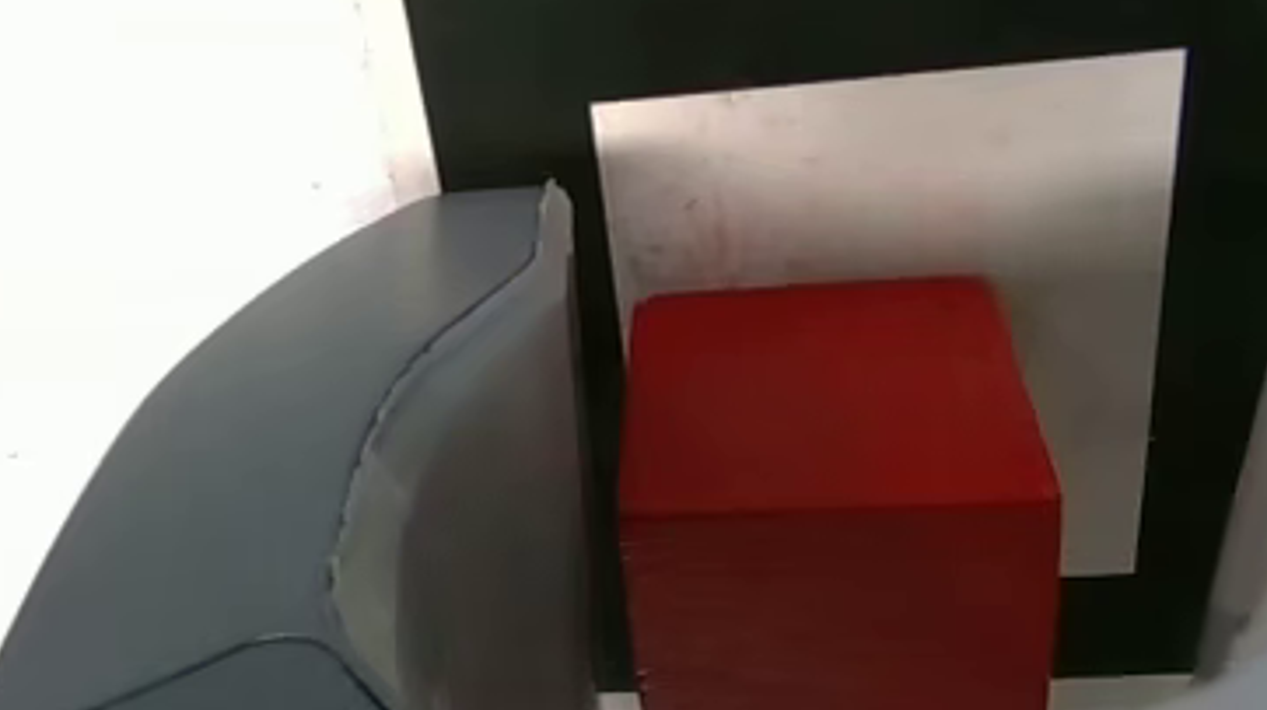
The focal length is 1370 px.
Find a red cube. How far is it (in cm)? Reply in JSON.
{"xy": [838, 501], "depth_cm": 12.4}
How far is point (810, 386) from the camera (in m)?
0.141
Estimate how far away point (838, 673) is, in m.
0.132
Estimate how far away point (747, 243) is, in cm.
15.5
